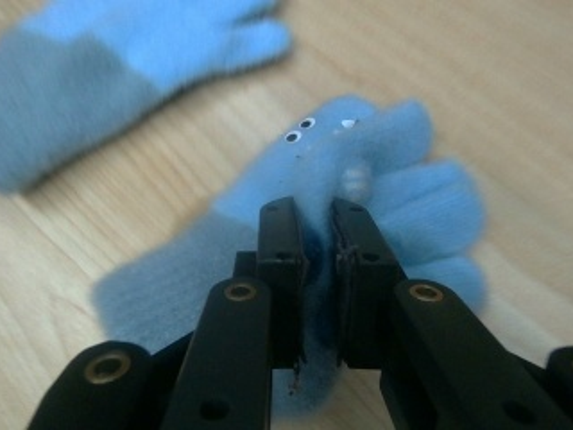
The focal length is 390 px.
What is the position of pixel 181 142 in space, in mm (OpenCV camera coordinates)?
(-38, -26, 139)

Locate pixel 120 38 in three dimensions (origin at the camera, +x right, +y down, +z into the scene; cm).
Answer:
(-5.9, -6.3, 13.5)

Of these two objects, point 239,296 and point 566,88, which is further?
point 566,88

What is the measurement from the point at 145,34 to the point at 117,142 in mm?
40

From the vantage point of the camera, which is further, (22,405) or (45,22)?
(45,22)

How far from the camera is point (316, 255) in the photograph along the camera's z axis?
0.315ft

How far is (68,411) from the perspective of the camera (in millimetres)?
49

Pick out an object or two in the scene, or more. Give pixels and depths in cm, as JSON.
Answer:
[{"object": "blue glove", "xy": [394, 180], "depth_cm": 11.4}]

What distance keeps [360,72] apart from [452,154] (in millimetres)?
46

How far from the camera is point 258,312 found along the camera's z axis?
65mm

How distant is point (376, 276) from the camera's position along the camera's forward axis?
0.074 metres

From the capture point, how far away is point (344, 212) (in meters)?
0.094

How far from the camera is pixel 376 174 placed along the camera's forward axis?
0.378 ft

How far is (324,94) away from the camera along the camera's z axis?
0.146 metres

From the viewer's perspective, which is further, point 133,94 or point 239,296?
point 133,94

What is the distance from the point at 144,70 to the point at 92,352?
0.105 metres

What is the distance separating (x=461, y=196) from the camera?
10.9cm
